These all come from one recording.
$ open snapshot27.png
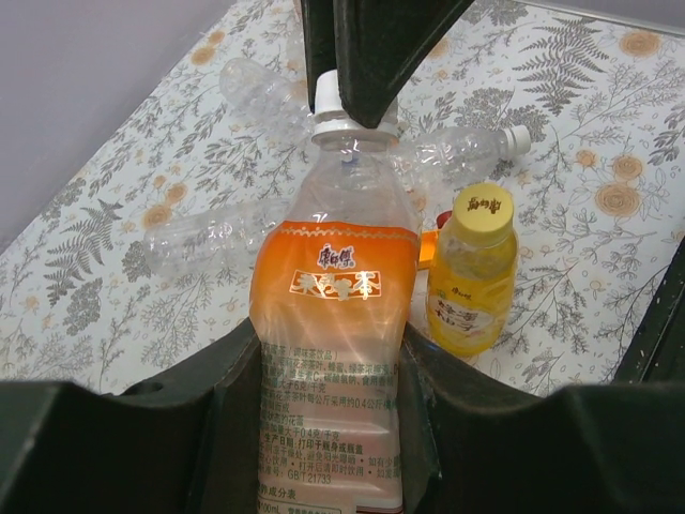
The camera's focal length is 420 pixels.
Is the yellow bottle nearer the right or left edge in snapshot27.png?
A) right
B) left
A)

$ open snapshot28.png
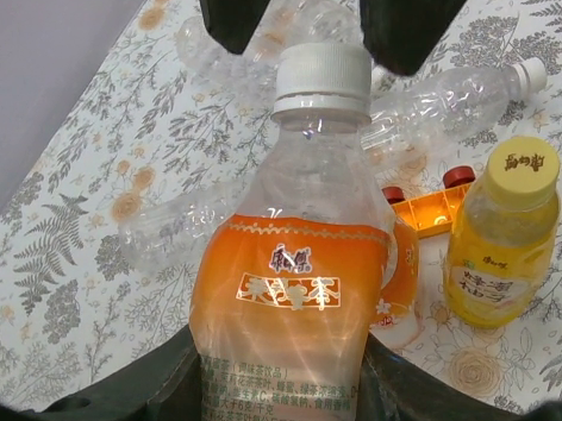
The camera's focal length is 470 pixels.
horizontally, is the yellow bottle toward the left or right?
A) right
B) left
A)

